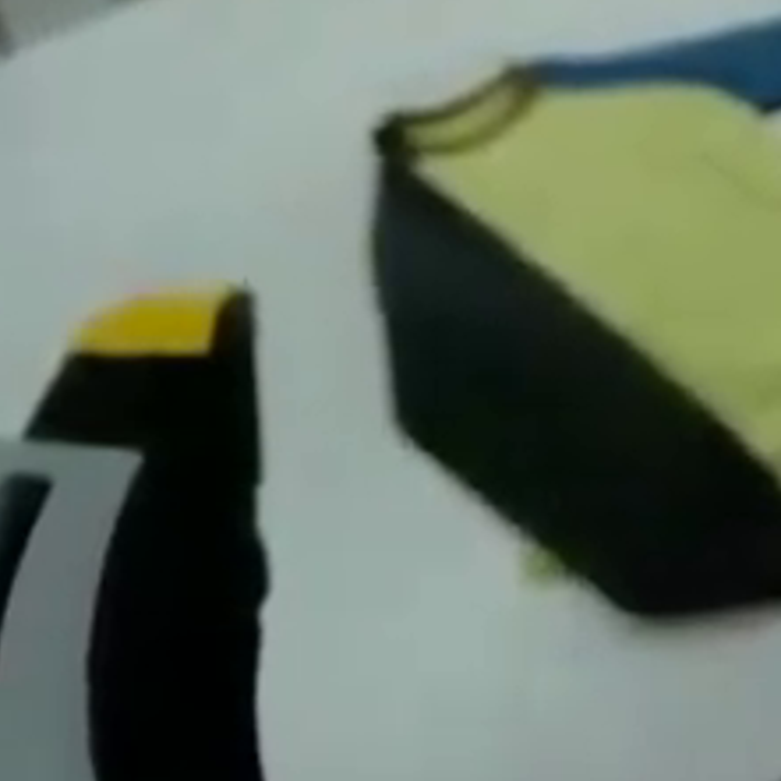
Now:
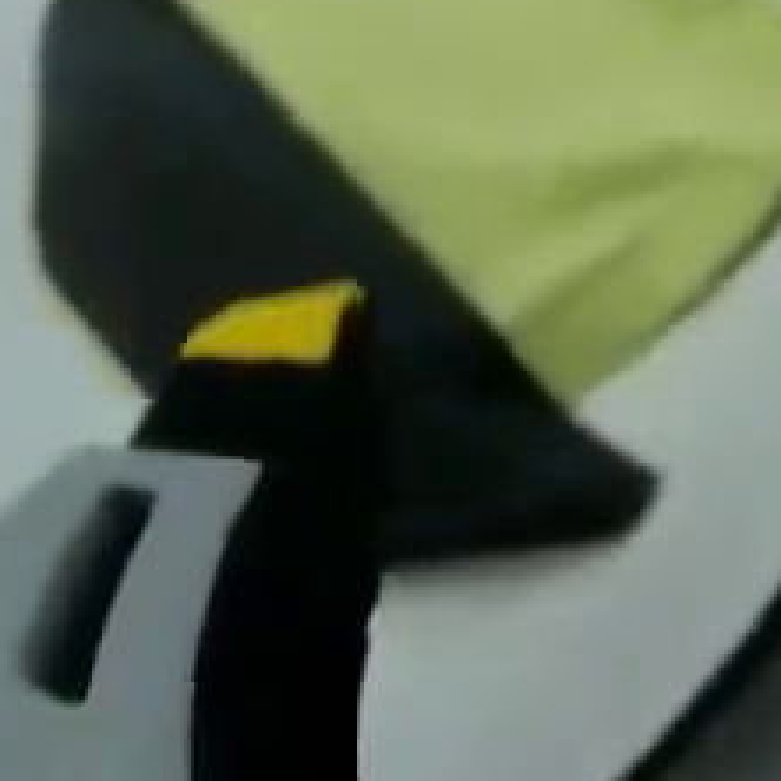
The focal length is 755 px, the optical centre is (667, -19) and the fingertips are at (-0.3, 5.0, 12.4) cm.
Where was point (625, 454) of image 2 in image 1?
out of view
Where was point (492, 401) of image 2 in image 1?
[748, 505]
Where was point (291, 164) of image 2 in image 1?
[608, 356]
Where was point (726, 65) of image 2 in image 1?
out of view
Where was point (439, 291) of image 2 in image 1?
[721, 436]
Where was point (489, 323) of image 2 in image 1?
[754, 457]
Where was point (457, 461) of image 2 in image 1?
[720, 543]
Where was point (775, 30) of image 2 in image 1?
out of view
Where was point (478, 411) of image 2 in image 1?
[737, 511]
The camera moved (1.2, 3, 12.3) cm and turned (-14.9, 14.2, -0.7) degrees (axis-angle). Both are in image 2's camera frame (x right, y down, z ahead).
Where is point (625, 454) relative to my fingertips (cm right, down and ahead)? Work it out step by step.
In image 1: out of view, so can't triangulate
Estimated depth: about 18.5 cm
Right of the camera: about -1.2 cm
Down from the camera: about 13.5 cm
From the fingertips = (right, down, depth) - fingertips = (-1.2, 13.5, 18.5) - (-0.3, 5.0, 12.4) = (-0.9, 8.5, 6.1) cm
Would the fingertips close on that exact spot? no
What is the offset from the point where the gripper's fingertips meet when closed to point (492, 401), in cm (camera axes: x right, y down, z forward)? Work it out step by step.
In image 1: (748, 505)
Lens distortion: too large to triangulate
Estimated depth: about 17.9 cm
Right of the camera: about -4.8 cm
Down from the camera: about 11.4 cm
From the fingertips = (right, down, depth) - fingertips = (-4.8, 11.4, 17.9) - (-0.3, 5.0, 12.4) = (-4.5, 6.4, 5.5) cm
Would the fingertips close on that exact spot? no
